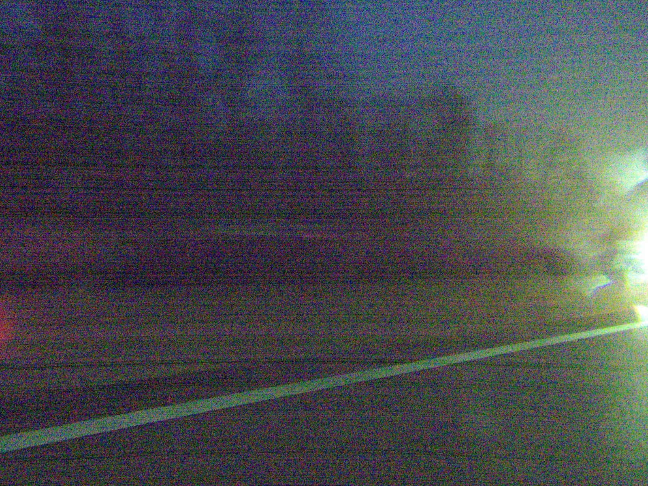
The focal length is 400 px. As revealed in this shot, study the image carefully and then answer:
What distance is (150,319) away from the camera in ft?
14.8

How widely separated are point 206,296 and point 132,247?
1728 mm

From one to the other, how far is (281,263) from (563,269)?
26.6 ft

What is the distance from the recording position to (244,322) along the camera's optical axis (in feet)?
16.9

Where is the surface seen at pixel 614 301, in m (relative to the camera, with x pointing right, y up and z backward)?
(7.79, -1.50, -11.12)

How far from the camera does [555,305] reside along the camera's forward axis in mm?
9546

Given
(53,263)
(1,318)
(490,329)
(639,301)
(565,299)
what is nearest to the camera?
(1,318)

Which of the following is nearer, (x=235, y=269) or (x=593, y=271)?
(x=235, y=269)

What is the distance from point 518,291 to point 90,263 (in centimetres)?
831

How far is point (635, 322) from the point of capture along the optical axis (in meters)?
9.07

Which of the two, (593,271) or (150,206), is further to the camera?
(150,206)

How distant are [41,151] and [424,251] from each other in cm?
2939

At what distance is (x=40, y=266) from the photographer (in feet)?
17.6

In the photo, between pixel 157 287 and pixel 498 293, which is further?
pixel 498 293

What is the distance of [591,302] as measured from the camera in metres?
10.5

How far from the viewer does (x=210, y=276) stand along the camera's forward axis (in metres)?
5.61

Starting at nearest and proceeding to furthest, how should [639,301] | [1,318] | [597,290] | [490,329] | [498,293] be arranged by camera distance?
[1,318] → [490,329] → [498,293] → [597,290] → [639,301]

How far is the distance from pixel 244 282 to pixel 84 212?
28891mm

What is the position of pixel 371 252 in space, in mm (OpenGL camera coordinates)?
(981, -196, -8340)

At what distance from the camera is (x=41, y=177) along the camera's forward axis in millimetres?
27727

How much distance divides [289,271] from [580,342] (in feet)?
16.5

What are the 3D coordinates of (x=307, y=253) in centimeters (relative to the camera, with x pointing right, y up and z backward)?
(-32, -19, -743)

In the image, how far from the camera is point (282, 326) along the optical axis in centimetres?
548
